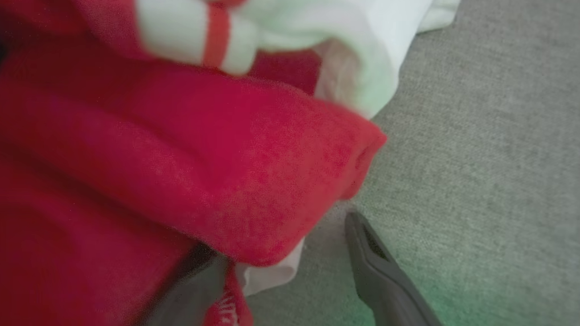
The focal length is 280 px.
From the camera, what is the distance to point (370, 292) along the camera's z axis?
0.077 meters

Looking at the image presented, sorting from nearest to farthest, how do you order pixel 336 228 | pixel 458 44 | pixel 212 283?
pixel 212 283 < pixel 336 228 < pixel 458 44

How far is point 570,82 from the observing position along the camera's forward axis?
11.5 centimetres

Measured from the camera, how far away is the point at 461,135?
109mm

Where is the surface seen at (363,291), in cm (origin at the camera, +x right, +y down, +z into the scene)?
(2.2, 3.8, 8.0)

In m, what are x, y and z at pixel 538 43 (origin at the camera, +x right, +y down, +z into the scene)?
(0.107, -0.052, 0.124)

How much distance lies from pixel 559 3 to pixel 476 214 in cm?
11.7

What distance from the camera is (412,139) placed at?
4.33 inches

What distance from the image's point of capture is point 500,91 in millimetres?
115

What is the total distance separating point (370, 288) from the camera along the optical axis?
7.7cm

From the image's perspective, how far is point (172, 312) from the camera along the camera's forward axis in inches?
2.44

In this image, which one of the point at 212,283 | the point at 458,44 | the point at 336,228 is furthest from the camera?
the point at 458,44

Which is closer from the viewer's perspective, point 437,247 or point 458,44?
point 437,247

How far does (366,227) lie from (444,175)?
37mm

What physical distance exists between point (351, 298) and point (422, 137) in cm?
6.6

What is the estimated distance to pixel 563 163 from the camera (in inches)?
4.01

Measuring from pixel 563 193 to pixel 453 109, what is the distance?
49mm

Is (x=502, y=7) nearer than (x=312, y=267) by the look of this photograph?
No

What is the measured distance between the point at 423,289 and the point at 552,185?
0.061m

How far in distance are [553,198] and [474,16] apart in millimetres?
86

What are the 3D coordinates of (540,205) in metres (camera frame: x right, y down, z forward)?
(0.089, 0.015, 0.097)

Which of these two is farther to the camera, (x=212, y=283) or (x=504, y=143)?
(x=504, y=143)

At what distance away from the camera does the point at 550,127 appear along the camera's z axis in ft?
0.353
